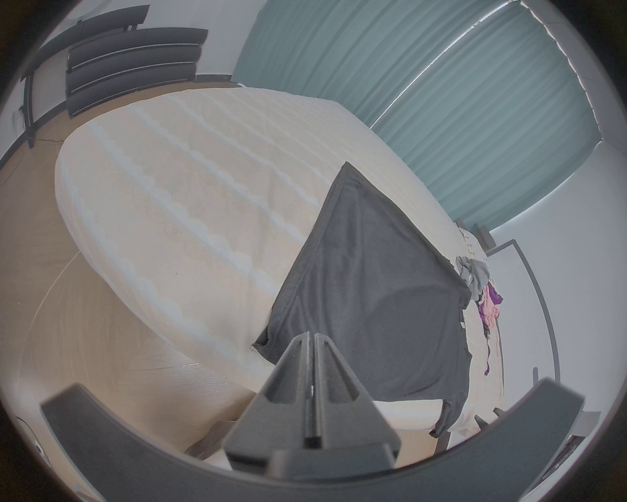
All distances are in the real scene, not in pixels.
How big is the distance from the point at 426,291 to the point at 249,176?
40.8cm

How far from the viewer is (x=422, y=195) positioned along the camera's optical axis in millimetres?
830

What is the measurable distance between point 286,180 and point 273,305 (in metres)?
0.19

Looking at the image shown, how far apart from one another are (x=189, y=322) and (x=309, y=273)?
132 millimetres

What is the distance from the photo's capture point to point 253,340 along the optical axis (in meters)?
0.14

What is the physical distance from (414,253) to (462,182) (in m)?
1.62

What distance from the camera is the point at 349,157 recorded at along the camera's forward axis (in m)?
0.45

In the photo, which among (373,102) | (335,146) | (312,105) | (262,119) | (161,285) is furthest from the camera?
(373,102)

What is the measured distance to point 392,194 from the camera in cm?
49.8

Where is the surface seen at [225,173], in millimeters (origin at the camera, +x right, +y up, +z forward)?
(-115, 102, 193)

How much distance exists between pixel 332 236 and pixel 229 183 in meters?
0.16

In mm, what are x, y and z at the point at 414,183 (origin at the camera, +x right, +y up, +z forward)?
(588, 390, 854)

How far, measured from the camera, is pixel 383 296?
24.8 cm

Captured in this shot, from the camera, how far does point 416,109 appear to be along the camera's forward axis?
1.02m

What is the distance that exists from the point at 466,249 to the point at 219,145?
152.6cm

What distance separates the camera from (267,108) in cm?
35.0

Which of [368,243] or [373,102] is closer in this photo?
[368,243]

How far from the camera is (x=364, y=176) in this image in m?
0.40

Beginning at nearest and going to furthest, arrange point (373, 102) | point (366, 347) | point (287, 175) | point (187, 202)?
1. point (187, 202)
2. point (366, 347)
3. point (287, 175)
4. point (373, 102)

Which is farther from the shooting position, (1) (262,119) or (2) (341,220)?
(1) (262,119)

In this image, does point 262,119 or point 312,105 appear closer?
point 262,119

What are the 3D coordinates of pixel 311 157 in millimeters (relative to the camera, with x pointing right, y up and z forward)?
(-5, 198, 328)

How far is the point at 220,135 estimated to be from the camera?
0.22 m
